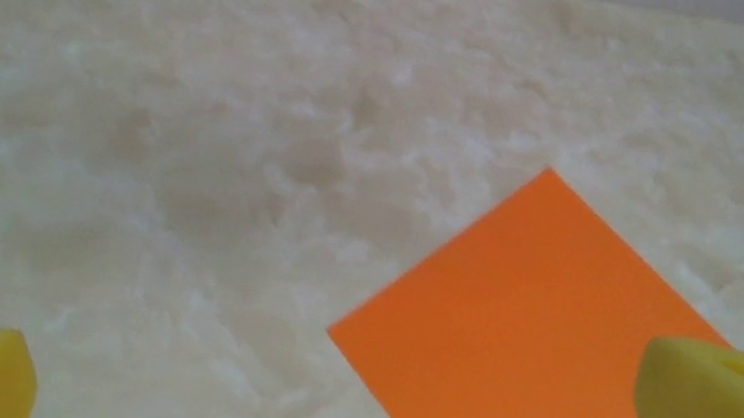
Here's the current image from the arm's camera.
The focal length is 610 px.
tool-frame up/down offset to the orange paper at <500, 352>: 16.8 cm down
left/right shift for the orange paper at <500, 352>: 8.7 cm to the right
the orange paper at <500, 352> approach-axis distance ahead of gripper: 17.0 cm
